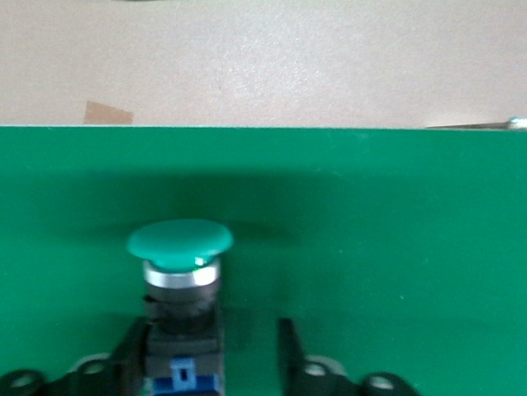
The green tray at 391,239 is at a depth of 0.15 m.
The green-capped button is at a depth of 0.13 m.
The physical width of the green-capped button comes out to 0.04 m.
